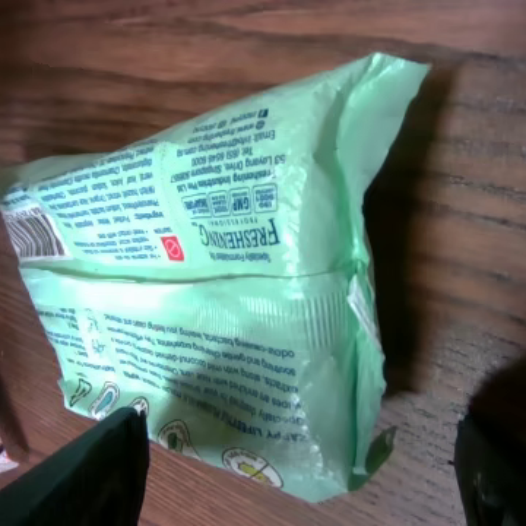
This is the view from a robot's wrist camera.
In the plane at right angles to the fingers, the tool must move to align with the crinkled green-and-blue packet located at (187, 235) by 2.2 centimeters left and 3.8 centimeters up.
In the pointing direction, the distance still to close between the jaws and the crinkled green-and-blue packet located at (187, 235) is 1.2 centimeters.
